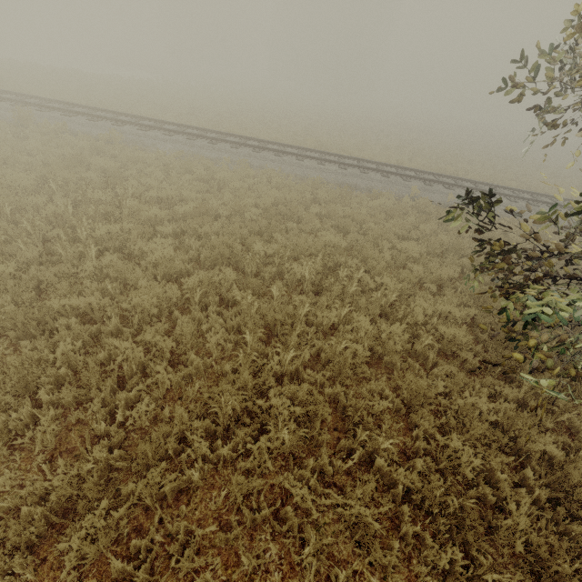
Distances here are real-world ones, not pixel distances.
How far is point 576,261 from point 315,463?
4.76 metres

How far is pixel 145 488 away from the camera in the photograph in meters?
3.28

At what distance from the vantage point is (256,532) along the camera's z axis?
3.46m

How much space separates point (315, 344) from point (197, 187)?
7.87m

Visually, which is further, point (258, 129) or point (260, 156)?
point (258, 129)

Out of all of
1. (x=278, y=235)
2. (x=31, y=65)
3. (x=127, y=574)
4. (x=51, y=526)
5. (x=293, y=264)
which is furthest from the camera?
(x=31, y=65)

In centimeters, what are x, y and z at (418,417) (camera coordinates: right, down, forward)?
(206, 205, 470)

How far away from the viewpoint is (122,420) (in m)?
3.97

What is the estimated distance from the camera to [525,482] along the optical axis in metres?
4.32

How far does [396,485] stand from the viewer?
3994 millimetres

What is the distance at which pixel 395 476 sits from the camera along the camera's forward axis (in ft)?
12.9

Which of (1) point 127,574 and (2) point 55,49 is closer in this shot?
(1) point 127,574

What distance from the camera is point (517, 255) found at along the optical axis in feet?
14.5

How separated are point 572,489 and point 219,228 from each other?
8.77 metres

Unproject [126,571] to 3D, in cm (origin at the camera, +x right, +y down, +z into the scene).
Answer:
(-168, 287, 297)

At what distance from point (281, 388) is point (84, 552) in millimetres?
2909

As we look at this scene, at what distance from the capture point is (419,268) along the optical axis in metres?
8.20

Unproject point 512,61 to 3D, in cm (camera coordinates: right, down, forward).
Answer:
(362, -376, 476)

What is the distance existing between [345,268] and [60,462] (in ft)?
19.8

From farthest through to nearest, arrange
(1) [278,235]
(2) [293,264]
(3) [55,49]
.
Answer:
(3) [55,49], (1) [278,235], (2) [293,264]

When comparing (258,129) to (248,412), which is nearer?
(248,412)
